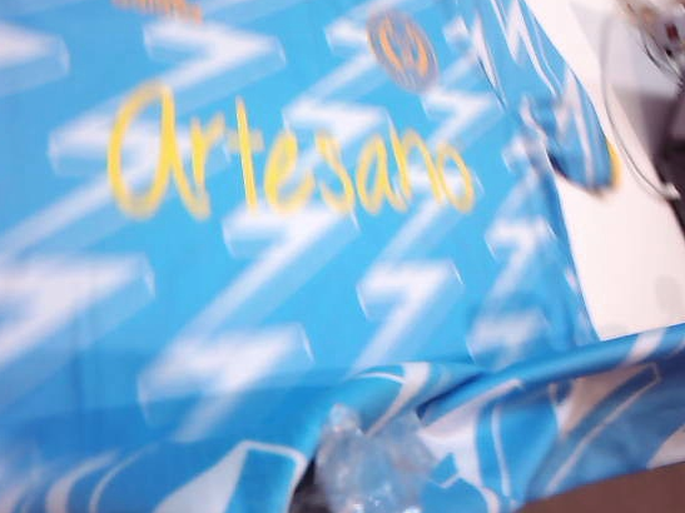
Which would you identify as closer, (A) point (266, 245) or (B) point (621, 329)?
(A) point (266, 245)

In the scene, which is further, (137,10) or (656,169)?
(656,169)

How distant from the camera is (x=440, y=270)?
1.298ft

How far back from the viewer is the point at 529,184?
0.492m

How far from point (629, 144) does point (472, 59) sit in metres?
0.247

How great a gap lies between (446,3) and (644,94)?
344 mm

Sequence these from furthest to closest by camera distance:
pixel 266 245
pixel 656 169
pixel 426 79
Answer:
pixel 656 169 > pixel 426 79 > pixel 266 245

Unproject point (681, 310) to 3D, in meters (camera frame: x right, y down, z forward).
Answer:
(0.342, 0.055, 0.581)

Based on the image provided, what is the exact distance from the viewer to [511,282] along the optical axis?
435 mm

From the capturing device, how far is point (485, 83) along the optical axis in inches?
20.03

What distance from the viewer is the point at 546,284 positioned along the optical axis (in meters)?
0.460

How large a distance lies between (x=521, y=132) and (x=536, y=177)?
44 millimetres

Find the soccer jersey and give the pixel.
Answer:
[277,269]

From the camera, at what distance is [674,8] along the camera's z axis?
74.6cm

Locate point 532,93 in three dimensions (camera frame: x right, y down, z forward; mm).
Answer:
(183, -157, 547)

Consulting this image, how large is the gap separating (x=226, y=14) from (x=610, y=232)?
1.324 ft

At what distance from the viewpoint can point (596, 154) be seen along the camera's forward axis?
0.586 metres

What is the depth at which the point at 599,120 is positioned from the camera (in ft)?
2.001
